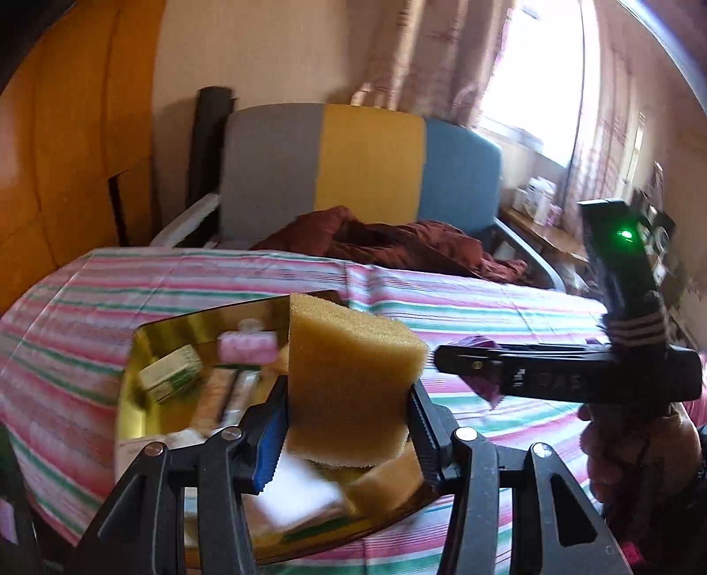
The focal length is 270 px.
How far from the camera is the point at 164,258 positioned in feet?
1.587

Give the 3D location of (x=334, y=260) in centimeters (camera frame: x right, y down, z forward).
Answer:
(-2.5, -9.6, 52.9)

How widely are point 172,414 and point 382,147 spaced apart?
98.5cm

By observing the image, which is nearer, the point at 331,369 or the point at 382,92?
the point at 331,369

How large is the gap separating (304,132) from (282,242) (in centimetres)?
52.8

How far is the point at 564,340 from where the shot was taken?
42.7cm

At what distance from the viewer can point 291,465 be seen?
178 mm

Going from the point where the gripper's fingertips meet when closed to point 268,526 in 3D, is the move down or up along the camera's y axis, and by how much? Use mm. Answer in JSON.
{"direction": "down", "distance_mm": 104}

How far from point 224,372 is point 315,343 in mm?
224

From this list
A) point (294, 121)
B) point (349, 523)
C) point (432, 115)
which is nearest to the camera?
point (349, 523)

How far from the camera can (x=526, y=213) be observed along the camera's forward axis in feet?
3.787

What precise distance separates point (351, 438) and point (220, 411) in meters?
0.185

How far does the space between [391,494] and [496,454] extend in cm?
12.0

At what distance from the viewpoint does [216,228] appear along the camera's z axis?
967 millimetres

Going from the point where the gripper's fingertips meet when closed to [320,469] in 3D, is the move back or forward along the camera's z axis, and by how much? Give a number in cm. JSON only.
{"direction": "forward", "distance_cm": 5.5}

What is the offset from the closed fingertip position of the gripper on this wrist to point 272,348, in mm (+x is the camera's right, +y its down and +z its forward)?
(-85, 10, 170)

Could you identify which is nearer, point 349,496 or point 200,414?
point 349,496

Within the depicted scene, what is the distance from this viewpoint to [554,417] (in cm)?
28.2

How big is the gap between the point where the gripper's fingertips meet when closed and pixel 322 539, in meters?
0.150

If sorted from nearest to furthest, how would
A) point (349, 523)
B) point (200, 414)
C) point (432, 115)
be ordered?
point (349, 523) → point (200, 414) → point (432, 115)

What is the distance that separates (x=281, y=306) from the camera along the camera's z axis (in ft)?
1.113

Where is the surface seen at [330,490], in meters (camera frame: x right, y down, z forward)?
(-0.013, 0.133, 0.167)

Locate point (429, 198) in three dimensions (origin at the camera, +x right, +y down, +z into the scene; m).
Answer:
(0.309, -0.418, 0.939)

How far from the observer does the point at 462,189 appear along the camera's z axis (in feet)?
3.046

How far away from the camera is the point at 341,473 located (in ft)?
0.644

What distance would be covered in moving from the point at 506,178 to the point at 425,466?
1.576 m
